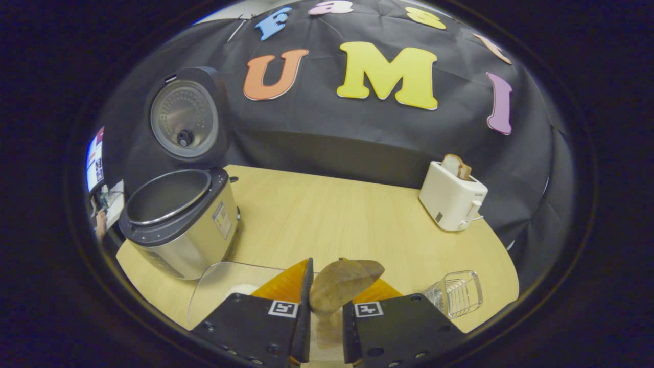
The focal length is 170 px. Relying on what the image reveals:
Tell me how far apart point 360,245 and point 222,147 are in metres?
0.374

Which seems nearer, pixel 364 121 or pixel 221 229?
pixel 221 229

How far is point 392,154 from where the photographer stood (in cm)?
56.6

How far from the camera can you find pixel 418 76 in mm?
390

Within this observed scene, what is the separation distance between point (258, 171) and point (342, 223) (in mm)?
492

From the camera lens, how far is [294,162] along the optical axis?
0.698 m

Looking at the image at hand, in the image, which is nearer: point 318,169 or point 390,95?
point 390,95

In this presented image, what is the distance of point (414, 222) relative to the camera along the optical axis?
1.401 feet

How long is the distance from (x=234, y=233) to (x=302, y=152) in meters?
0.475

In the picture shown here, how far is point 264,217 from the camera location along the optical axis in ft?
1.339

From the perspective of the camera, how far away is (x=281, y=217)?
16.29 inches

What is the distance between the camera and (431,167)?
482mm

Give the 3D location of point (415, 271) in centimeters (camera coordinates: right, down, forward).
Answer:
(17.9, 19.6, 26.6)

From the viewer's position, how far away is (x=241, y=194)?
1.659ft

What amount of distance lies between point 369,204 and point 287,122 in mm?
480

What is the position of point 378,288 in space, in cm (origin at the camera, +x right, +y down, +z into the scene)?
(3.3, 7.6, 8.8)

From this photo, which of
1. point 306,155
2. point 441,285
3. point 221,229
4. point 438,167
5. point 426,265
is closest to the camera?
point 441,285

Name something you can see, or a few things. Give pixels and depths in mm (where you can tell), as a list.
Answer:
- clear container (225,286)
- wooden spoon (343,283): 74 mm
- rice cooker (179,225)
- toaster (452,200): 352 mm
- tabletop (327,220): 423 mm
- chopstick holder (457,294)
